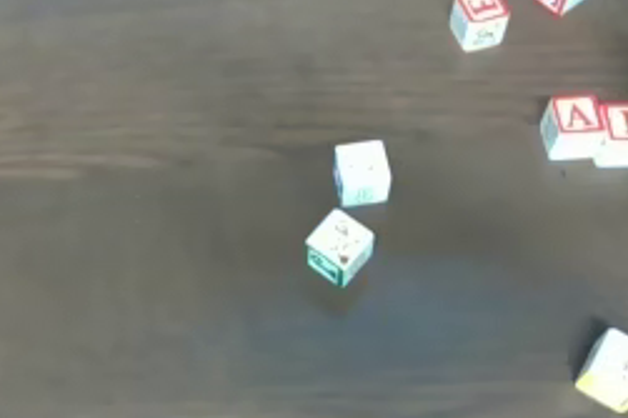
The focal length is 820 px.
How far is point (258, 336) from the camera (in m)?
0.49
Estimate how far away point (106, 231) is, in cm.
52.4
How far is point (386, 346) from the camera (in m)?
0.48
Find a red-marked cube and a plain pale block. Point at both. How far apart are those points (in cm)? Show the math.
Red-marked cube: pixel (626, 116), depth ≈ 51.9 cm
Plain pale block: pixel (336, 241), depth ≈ 48.2 cm
Offset across the image ≈ 20.4 cm
Depth offset = 51.9 - 48.2 = 3.7 cm
Total distance = √(offset across the image² + depth offset²) = √(20.4² + 3.7²) = 20.7 cm
